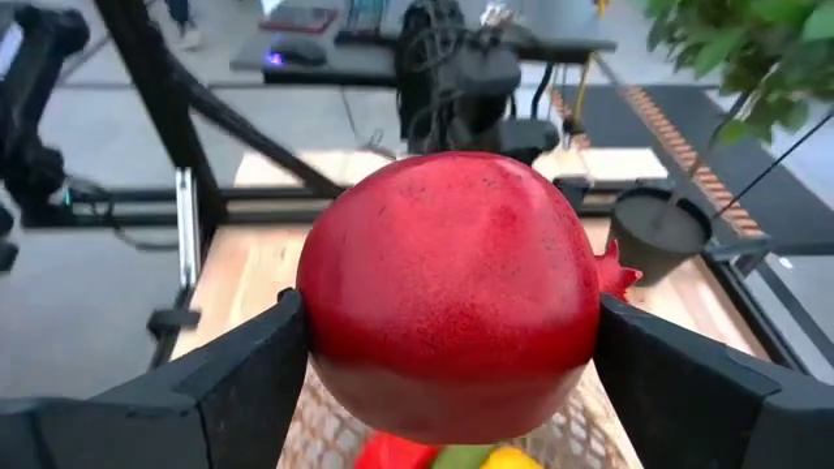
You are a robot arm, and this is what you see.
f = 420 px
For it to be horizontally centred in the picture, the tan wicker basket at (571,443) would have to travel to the left.
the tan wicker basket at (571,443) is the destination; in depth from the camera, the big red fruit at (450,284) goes farther
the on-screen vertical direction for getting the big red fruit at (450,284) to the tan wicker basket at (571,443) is down
